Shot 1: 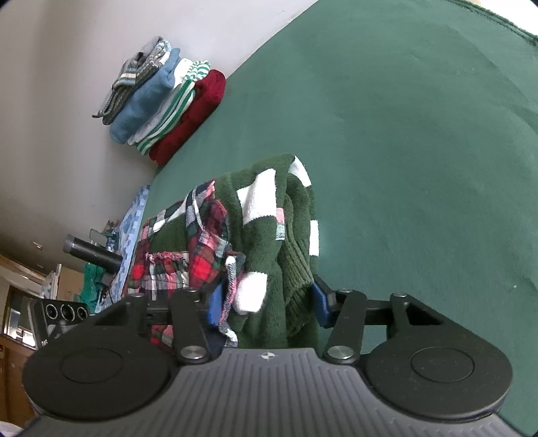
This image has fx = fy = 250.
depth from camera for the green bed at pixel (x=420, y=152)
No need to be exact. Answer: 136 mm
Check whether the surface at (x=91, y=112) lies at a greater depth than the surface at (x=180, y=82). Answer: yes
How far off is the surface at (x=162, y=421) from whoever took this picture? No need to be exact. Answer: 33 mm
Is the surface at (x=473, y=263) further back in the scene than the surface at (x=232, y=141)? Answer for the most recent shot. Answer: no
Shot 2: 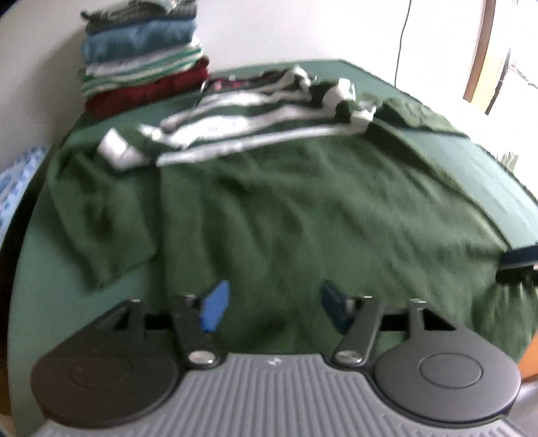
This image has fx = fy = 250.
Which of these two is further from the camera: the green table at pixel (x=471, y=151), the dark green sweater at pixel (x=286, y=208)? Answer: the green table
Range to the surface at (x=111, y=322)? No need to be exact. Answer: 72 mm
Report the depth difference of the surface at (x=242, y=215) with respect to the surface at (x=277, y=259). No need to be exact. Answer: 30 mm
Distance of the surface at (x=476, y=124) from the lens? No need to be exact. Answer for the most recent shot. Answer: 709 mm
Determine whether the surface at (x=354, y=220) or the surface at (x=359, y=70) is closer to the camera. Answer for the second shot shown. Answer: the surface at (x=354, y=220)
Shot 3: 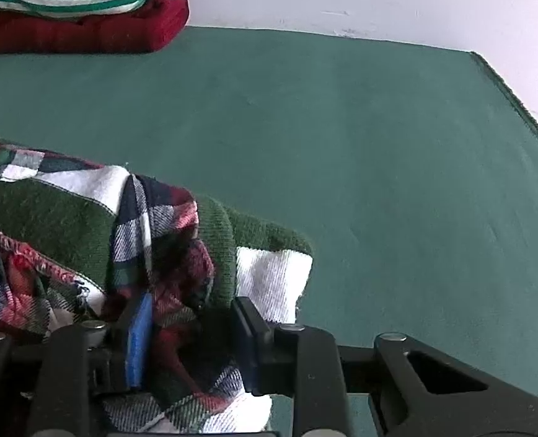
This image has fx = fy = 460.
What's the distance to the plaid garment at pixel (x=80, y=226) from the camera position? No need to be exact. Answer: 147 mm
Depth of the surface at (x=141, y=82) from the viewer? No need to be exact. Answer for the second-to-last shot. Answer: 383 mm
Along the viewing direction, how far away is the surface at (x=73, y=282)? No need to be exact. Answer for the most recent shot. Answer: 138 mm
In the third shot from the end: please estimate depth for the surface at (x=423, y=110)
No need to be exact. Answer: 143 mm
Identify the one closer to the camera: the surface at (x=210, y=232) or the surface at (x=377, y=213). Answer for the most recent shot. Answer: the surface at (x=210, y=232)
